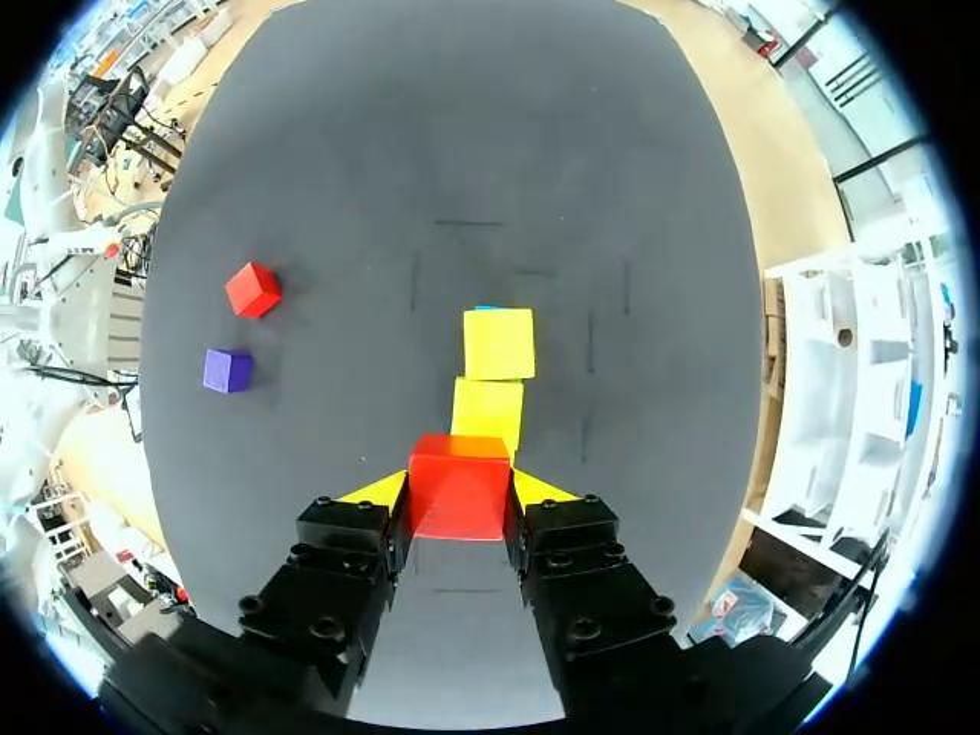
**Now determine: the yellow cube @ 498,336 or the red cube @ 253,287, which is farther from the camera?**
The red cube.

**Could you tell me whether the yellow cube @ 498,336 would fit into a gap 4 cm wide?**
Yes.

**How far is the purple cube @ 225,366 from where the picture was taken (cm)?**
About 19.4 cm.

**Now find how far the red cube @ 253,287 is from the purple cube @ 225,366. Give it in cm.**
About 6.4 cm.

